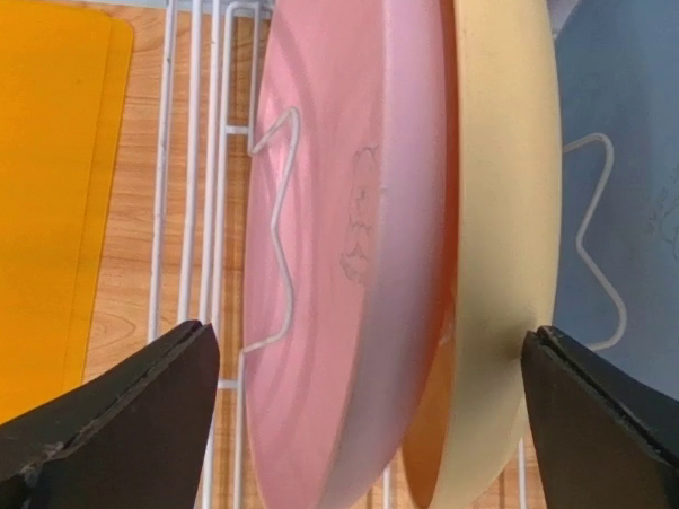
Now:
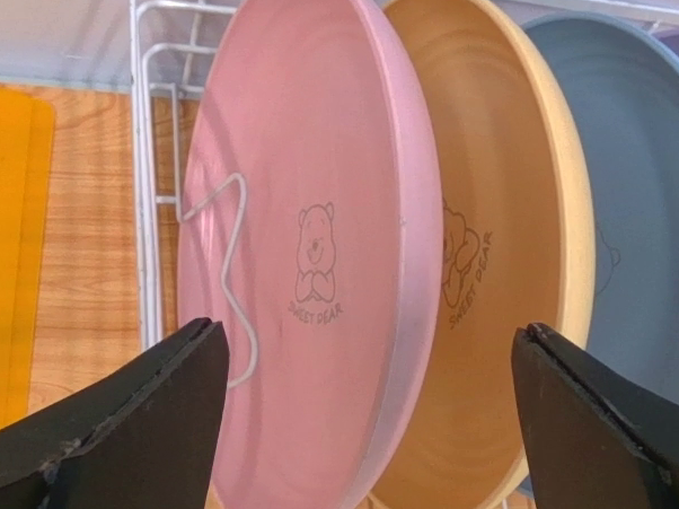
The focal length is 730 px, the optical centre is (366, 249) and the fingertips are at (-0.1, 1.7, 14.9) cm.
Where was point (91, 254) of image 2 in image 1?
[162, 185]
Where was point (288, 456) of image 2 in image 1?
[319, 422]
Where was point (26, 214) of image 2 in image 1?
[99, 141]
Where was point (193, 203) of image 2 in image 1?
[262, 136]
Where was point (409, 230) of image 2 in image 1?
[390, 199]
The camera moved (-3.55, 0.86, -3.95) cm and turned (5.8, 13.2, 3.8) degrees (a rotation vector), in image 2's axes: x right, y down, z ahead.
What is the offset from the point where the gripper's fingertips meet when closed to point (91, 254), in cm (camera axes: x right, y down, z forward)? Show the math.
In image 1: (162, 185)
Lens distortion: small
Corrected for the turn = (162, 185) rotated by (-5.8, -13.2, -3.8) degrees = (-36, 278)
Parallax in x = -36 - 91 = -127 px
Pixels from centre = -36 - 366 = -402 px
Depth = (focal length * move right - pixels from centre * move ahead) / parallax = (730 * (-3.55) - (-402) * (-3.95)) / (-127) = (-2591.5 - 1587.9) / (-127) = -4179.4 / (-127) = 32.9 cm
Right of the camera = (x - centre x) * depth / focal length = (91 - 366) * 32.9 / 730 = -12.4 cm
Down from the camera = (y - centre y) * depth / focal length = (254 - 249) * 32.9 / 730 = 0.2 cm
From the fingertips = (right, down, depth) - fingertips = (-12.4, 0.2, 32.9) - (-0.1, 1.7, 14.9) = (-12.3, -1.5, 18.0) cm
If I closed now, would that point be between the fingertips? no
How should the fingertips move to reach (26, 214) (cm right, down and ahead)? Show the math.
In image 1: (99, 141)
Lens distortion: small
Corrected for the turn = (99, 141) rotated by (-5.8, -13.2, -3.8) degrees = (-115, 233)
Parallax in x = -115 - 26 = -141 px
Pixels from centre = -115 - 366 = -481 px
Depth = (focal length * move right - pixels from centre * move ahead) / parallax = (730 * (-3.55) - (-481) * (-3.95)) / (-141) = (-2591.5 - 1899.95) / (-141) = -4491.45 / (-141) = 31.9 cm
Right of the camera = (x - centre x) * depth / focal length = (26 - 366) * 31.9 / 730 = -14.9 cm
Down from the camera = (y - centre y) * depth / focal length = (214 - 249) * 31.9 / 730 = -1.5 cm
From the fingertips = (right, down, depth) - fingertips = (-14.9, -1.5, 31.9) - (-0.1, 1.7, 14.9) = (-14.8, -3.2, 17.0) cm
If I closed now, would that point be between the fingertips? no
